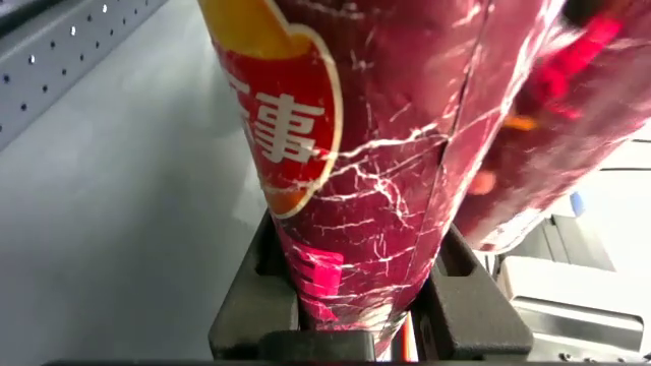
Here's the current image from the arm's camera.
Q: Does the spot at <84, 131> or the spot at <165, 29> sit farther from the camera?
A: The spot at <165, 29>.
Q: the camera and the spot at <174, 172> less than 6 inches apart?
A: No.
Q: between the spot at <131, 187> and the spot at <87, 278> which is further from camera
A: The spot at <131, 187>.
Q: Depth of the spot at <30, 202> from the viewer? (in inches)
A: 9.1 inches.
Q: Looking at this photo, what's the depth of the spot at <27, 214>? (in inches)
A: 8.9 inches.
